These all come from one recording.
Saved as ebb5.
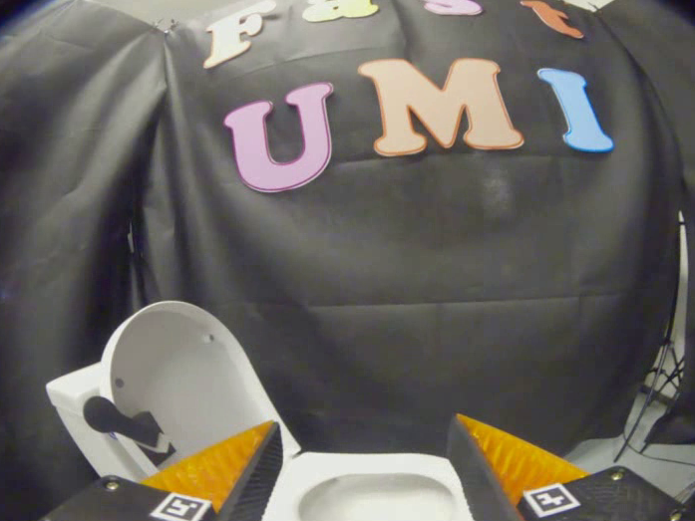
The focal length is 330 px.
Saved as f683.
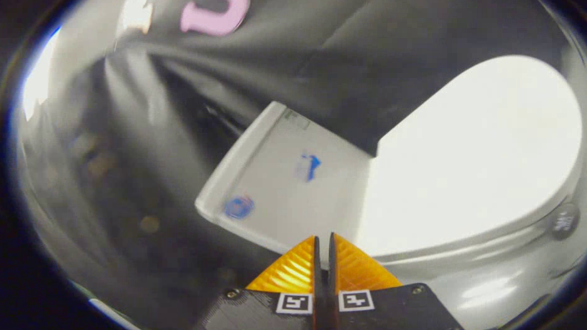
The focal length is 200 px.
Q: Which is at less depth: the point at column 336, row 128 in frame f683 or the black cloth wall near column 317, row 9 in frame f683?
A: the black cloth wall near column 317, row 9 in frame f683
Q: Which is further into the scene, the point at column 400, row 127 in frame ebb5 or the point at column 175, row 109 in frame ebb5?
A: the point at column 175, row 109 in frame ebb5
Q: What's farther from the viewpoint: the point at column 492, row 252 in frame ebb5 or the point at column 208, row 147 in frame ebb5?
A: the point at column 208, row 147 in frame ebb5
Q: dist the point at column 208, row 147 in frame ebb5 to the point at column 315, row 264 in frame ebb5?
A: 53.3 centimetres
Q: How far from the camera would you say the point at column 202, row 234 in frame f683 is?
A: 63.3 centimetres
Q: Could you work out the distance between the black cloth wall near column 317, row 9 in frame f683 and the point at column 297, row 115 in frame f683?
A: 38.3 centimetres
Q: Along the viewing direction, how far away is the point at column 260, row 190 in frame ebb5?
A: 83.1 centimetres
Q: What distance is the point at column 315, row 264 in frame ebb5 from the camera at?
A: 78.6 centimetres
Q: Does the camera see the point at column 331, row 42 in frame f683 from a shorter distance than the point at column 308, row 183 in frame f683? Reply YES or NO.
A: NO
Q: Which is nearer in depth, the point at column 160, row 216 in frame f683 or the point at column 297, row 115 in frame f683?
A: the point at column 297, row 115 in frame f683
